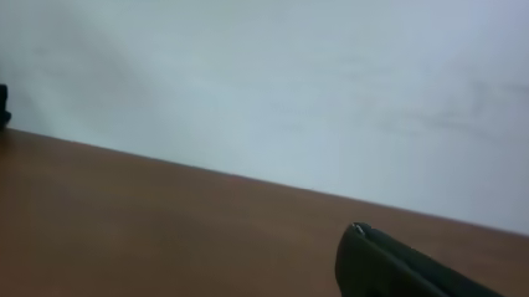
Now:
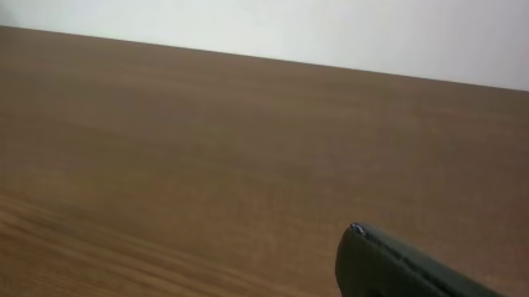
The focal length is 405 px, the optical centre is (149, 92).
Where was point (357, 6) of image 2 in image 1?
[376, 143]
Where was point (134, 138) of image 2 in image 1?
[160, 264]
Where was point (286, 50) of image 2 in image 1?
[308, 179]
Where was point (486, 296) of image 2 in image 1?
on the gripper
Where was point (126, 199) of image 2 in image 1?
out of view
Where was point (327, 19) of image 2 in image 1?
[347, 153]
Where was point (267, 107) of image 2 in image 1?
[291, 240]
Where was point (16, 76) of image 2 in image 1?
[50, 188]
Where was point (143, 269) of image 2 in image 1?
out of view
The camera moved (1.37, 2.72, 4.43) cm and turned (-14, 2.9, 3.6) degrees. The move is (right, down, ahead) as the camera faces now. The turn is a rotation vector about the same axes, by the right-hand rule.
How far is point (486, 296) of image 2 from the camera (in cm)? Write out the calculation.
Match in image 1: it moves with the camera, so can't triangulate
Estimated depth ≈ 6.0 cm
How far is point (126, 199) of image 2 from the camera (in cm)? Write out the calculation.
Match in image 1: out of view, so can't triangulate
Estimated depth ≈ 35.6 cm
